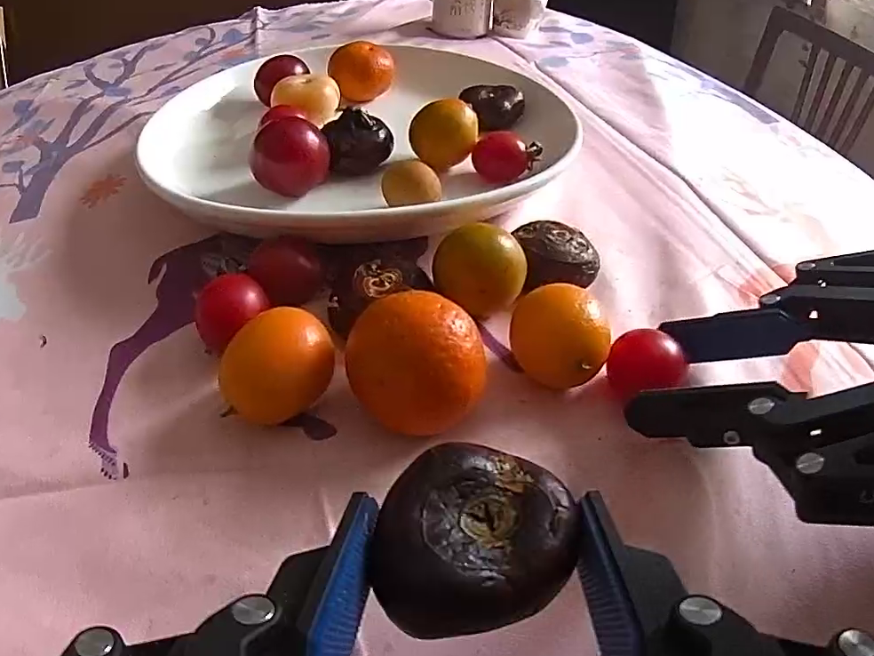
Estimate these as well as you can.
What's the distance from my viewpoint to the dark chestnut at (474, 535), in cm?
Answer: approximately 10.8 centimeters
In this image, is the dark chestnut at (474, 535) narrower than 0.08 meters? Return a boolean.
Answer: true
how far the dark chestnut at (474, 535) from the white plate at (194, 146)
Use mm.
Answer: approximately 297 millimeters
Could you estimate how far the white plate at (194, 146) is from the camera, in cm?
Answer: approximately 28.1 centimeters
